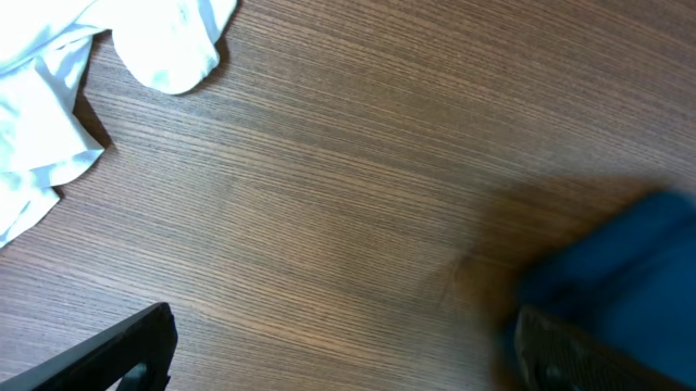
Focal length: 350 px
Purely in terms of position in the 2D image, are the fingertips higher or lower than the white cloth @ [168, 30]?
lower
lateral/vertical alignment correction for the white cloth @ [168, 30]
left 10.1 cm; up 6.9 cm
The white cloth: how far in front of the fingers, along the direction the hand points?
around 14.7 cm
